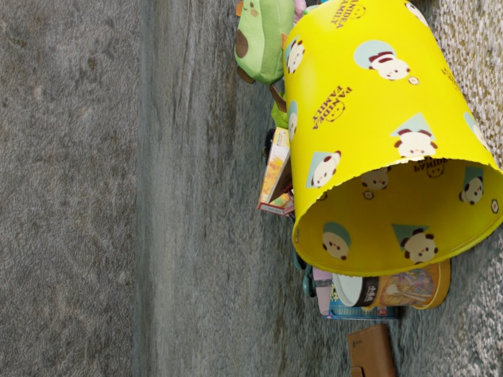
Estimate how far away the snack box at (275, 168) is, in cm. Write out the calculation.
Endpoints: (286, 129), (269, 212)
True span ≈ 14.0 cm
Apparent span = sqrt((286 - 269)^2 + (212 - 129)^2) = 85 px
Focal length ≈ 730 px
Depth = focal length * true span / apparent span = 730 * 14.0 / 85 = 120.2 cm
